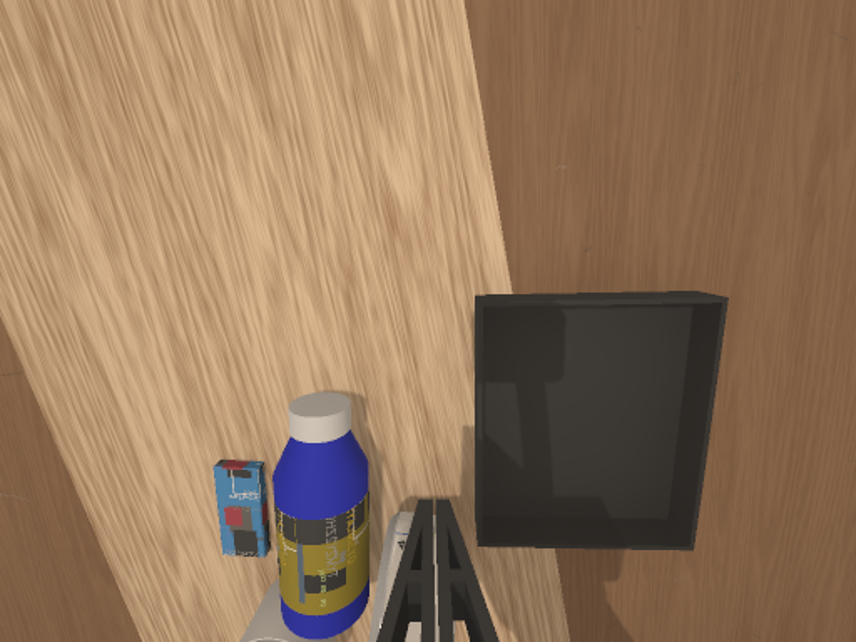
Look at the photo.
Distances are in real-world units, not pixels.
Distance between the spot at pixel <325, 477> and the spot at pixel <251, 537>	94 millimeters
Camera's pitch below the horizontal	78°
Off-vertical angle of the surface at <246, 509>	90°
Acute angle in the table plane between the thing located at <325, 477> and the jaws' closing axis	87°
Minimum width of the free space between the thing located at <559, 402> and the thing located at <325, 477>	57 millimeters
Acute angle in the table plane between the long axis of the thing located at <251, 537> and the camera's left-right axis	89°
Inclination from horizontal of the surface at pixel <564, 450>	0°
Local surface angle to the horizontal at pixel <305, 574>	5°
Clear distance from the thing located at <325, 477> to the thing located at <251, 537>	21 millimeters
